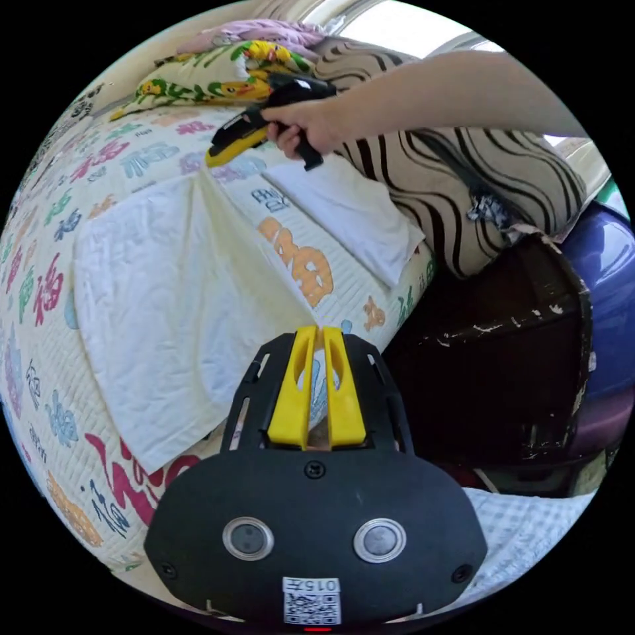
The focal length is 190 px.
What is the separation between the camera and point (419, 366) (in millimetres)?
376

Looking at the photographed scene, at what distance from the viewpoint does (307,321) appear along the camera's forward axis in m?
0.281
